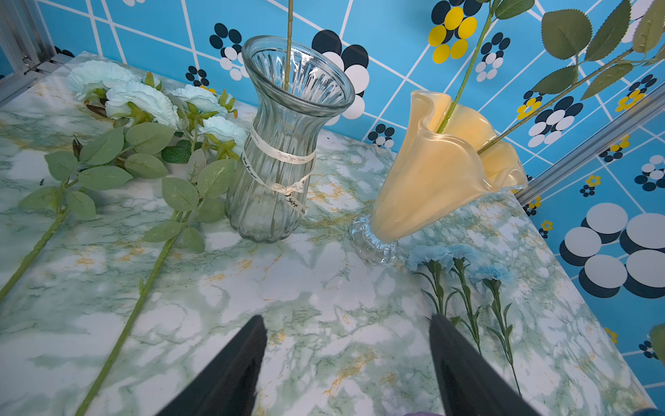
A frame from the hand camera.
Measure the sideways offset of the yellow vase from the jaws. (in centimeters)
right by 10.0
Shift needed to aim at the green stem at (488, 22), excluding any forward motion? (in centimeters)
right by 18.5; up by 13.9
How far is the yellow vase from me, looking through this camera? (in centimeters)
24.2
How far in the gripper's pointing direction does the green stem at (488, 22) lie beyond the fingertips? (in centimeters)
29.6
